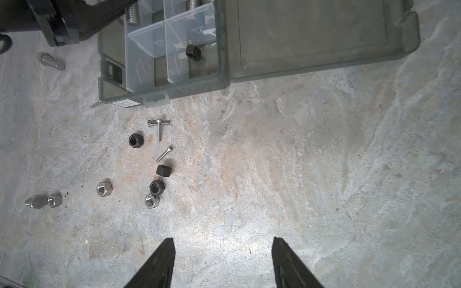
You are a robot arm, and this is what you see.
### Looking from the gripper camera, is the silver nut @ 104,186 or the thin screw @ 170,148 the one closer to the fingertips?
thin screw

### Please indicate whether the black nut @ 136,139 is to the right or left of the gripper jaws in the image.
left

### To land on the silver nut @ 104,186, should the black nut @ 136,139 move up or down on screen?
down

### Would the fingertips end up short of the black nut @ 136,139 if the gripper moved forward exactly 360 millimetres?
No

